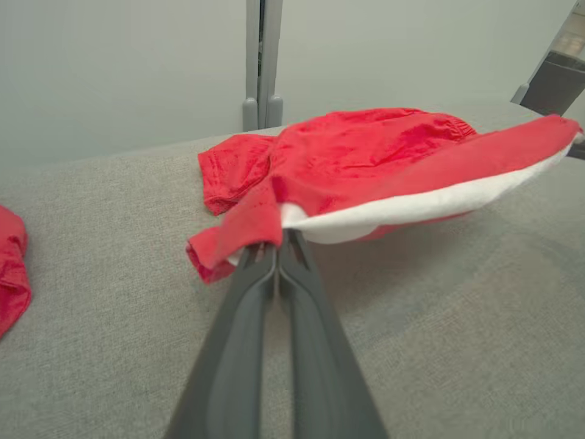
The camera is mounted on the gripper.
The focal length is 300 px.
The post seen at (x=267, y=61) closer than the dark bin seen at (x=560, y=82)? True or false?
True
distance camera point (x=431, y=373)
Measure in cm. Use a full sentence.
Looking through the camera, point (x=431, y=373) is about 21.3 cm away.
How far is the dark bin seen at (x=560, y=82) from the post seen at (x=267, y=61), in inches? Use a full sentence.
Between the dark bin seen at (x=560, y=82) and the post seen at (x=267, y=61), the distance is 43.0 in.
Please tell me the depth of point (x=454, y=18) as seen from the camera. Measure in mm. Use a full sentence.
Along the camera's viewing axis, point (x=454, y=18) is 805 mm out.
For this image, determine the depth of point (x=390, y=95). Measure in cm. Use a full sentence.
In camera coordinates, point (x=390, y=95) has a depth of 91.7 cm.
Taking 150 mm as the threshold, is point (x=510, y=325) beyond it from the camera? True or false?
True
